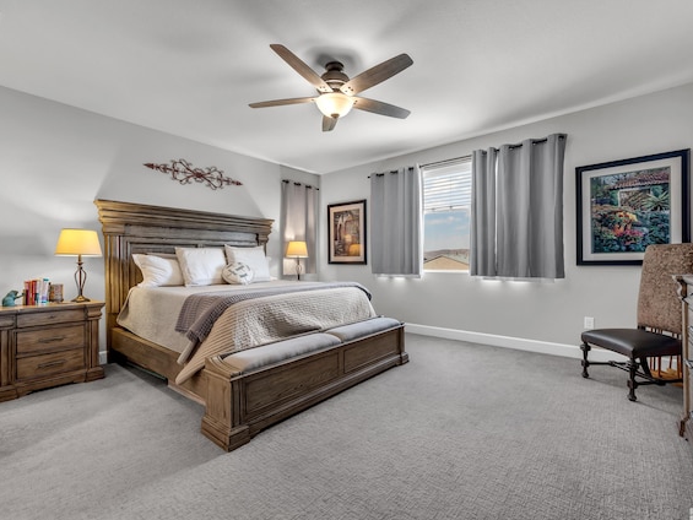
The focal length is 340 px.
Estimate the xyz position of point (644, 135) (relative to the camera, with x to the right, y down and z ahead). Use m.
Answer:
(2.72, -1.14, 3.06)

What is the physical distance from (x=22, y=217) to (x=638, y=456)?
479 centimetres

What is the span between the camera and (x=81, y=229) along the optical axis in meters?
3.12

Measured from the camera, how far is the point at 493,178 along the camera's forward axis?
3.90m

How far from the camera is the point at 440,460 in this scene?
1751mm

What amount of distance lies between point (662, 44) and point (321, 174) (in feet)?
14.2

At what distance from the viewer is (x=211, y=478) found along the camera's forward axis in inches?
63.8

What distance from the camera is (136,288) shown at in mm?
3324

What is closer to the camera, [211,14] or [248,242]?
[211,14]

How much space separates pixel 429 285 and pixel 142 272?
3.39 m

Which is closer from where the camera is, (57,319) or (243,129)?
(57,319)

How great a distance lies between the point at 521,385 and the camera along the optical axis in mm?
2740

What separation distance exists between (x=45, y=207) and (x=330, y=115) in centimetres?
278

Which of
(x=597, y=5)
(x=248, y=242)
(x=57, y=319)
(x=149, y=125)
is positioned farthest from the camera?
(x=248, y=242)

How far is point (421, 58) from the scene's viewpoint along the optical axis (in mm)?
2513

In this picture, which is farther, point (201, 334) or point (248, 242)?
point (248, 242)

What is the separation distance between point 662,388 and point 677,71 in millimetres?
2511

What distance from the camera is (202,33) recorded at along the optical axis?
224 centimetres

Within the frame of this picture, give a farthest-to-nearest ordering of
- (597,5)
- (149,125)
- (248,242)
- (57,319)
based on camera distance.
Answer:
(248,242) > (149,125) > (57,319) > (597,5)

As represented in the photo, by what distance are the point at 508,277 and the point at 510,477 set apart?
2564mm

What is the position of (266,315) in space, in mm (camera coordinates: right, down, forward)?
(-574, 402, 2438)

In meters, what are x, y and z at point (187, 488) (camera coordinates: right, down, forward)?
(-0.73, 1.05, 1.55)

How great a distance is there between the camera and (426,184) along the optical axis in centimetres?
463
